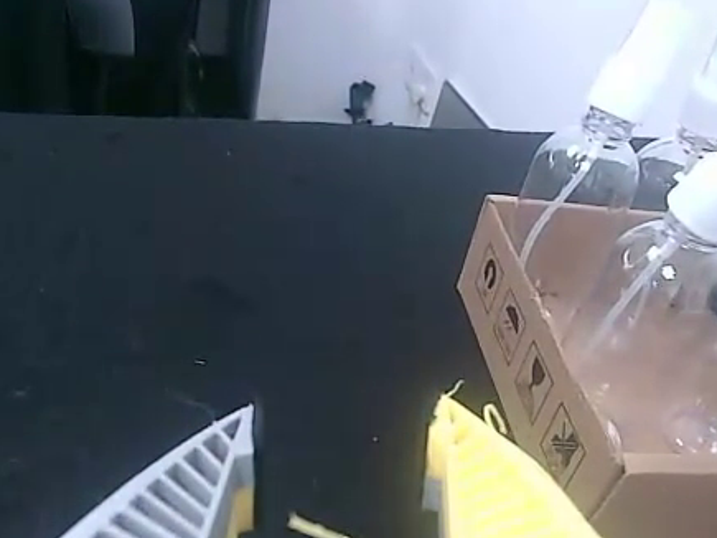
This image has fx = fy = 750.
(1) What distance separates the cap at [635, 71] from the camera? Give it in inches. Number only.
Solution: 10.0
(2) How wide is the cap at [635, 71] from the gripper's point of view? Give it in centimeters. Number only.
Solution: 1.7
